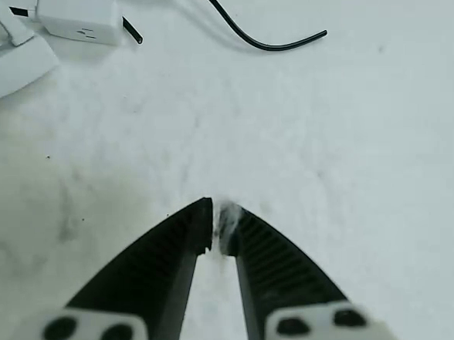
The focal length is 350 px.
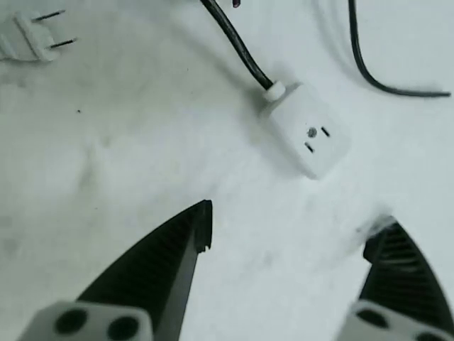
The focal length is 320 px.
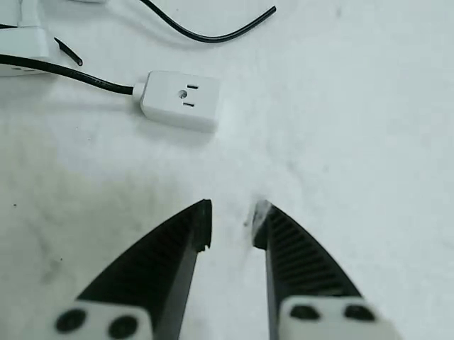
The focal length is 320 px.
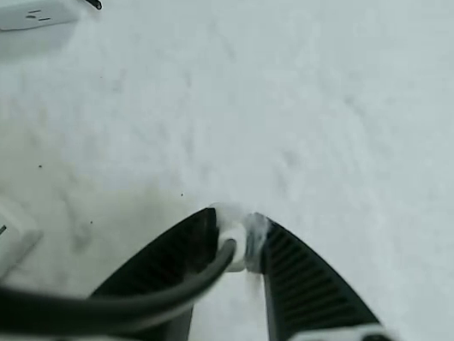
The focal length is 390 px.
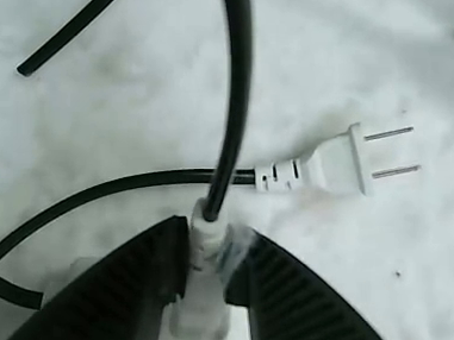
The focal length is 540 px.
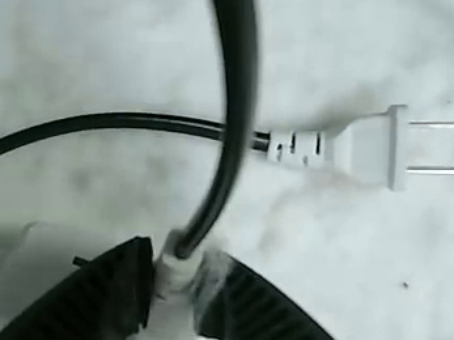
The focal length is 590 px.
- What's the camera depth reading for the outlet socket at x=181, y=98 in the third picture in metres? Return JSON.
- {"estimate_m": 0.196}
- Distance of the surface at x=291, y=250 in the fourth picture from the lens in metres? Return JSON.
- {"estimate_m": 0.116}
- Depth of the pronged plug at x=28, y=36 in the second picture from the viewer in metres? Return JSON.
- {"estimate_m": 0.153}
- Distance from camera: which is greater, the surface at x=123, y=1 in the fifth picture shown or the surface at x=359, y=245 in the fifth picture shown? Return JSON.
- {"estimate": "surface at x=123, y=1 in the fifth picture shown"}
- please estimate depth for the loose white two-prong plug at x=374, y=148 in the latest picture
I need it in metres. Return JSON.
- {"estimate_m": 0.156}
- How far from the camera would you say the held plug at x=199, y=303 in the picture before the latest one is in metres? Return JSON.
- {"estimate_m": 0.137}
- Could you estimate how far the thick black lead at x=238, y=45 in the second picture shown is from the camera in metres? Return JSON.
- {"estimate_m": 0.166}
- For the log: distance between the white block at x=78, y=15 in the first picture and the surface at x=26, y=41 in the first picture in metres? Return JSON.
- {"estimate_m": 0.038}
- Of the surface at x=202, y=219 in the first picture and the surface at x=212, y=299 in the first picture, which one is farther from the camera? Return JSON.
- {"estimate": "surface at x=212, y=299 in the first picture"}
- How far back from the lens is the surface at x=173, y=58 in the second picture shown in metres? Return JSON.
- {"estimate_m": 0.175}
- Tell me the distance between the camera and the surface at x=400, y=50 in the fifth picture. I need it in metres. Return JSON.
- {"estimate_m": 0.207}
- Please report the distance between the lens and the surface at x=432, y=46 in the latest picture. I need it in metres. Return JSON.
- {"estimate_m": 0.165}
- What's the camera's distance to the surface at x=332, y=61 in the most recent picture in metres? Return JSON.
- {"estimate_m": 0.159}
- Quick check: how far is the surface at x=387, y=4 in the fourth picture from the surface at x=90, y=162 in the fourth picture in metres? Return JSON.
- {"estimate_m": 0.193}
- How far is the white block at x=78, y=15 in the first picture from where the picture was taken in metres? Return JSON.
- {"estimate_m": 0.217}
